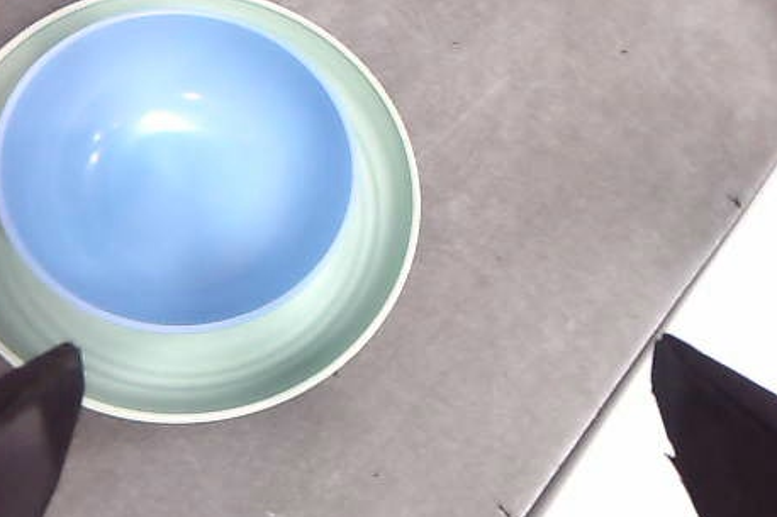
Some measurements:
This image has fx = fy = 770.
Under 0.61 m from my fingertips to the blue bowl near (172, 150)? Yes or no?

yes

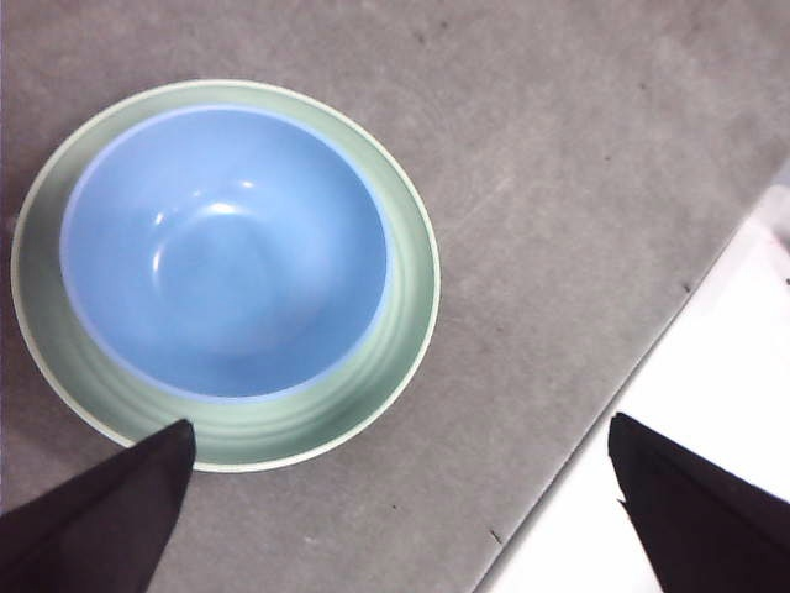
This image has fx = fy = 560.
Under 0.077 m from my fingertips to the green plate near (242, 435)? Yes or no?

no

